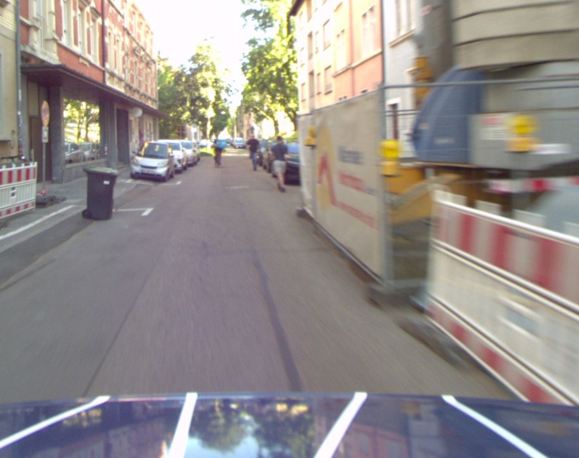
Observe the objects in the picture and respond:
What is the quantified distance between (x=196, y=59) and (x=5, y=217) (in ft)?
129

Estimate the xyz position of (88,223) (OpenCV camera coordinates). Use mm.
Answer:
(-4131, -87, 9728)

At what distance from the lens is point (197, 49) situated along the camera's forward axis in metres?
44.9

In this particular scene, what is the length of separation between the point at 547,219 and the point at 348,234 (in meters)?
1.97

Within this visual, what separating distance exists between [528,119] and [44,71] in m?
11.5

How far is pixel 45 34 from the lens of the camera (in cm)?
1419

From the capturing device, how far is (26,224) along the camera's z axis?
30.3ft

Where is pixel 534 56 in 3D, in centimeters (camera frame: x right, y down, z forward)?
(231, -170, 520)

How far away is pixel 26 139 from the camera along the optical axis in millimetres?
12726

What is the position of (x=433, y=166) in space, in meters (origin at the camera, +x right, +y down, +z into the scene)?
(1.86, -0.90, 7.26)

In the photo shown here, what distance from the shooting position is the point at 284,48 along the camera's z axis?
46184 millimetres

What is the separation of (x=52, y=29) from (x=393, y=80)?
1244cm

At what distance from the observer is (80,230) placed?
30.1 ft

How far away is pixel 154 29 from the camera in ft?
126

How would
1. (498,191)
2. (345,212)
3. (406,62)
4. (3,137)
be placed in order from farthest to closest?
1. (406,62)
2. (3,137)
3. (498,191)
4. (345,212)

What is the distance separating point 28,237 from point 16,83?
6074 millimetres

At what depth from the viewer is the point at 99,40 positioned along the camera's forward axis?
67.8 ft

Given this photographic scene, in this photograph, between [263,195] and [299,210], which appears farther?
[263,195]

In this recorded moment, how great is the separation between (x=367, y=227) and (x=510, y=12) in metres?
2.56

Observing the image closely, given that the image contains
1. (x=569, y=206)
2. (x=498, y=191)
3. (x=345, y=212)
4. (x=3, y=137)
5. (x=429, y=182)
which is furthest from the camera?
(x=3, y=137)

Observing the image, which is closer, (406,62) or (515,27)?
(515,27)

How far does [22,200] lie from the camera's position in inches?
368

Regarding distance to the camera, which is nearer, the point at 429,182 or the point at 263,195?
the point at 429,182
